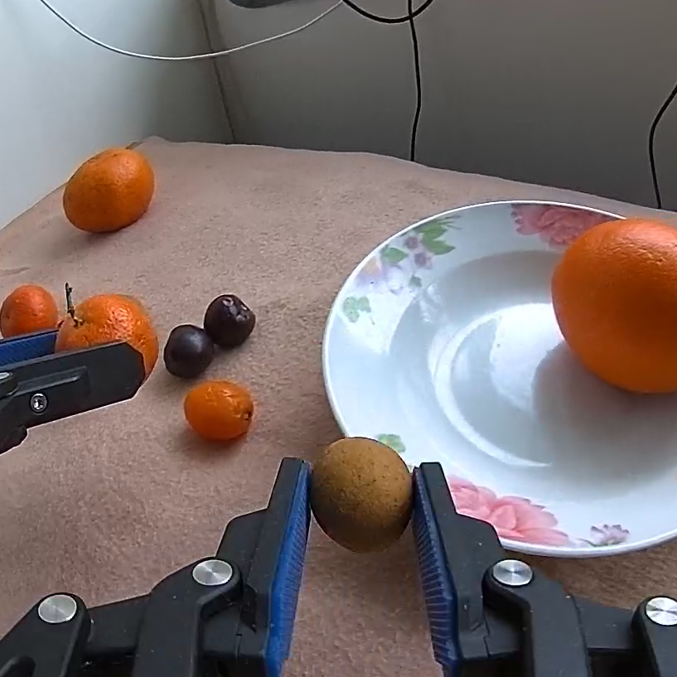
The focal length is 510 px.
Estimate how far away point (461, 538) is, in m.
0.089
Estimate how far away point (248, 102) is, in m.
0.560
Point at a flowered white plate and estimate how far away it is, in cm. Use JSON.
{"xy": [450, 360], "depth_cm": 21.1}
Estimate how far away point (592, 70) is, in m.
0.346
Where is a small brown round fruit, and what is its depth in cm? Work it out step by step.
Pixel: (358, 480)
Endpoints: (361, 437), (361, 551)
Apparent size = 551 − 437 = 114 px
Actual size ≈ 2.6 cm
Distance = focal length × actual size ÷ apparent size = 510 × 2.6 ÷ 114 = 11.6 cm
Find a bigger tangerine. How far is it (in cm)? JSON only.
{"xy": [643, 300], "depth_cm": 15.2}
